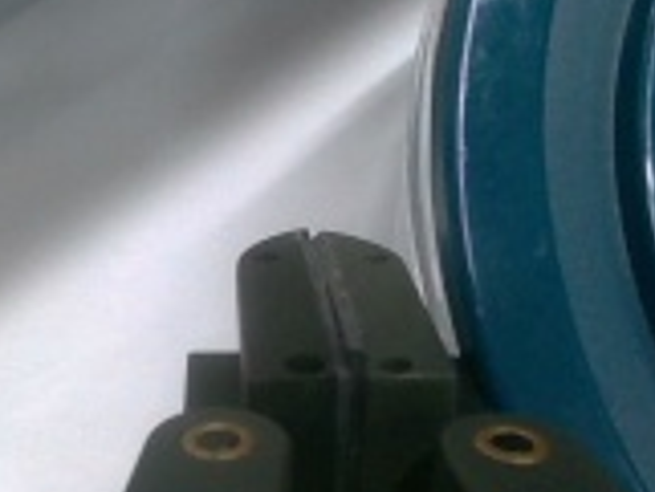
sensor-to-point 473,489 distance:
2.9 inches.
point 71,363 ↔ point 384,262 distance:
2.3 inches.
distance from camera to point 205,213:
6.0 inches.
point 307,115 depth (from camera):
6.3 inches.
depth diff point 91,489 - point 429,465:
2.0 inches.
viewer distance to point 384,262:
4.5 inches.
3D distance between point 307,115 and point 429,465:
3.5 inches.
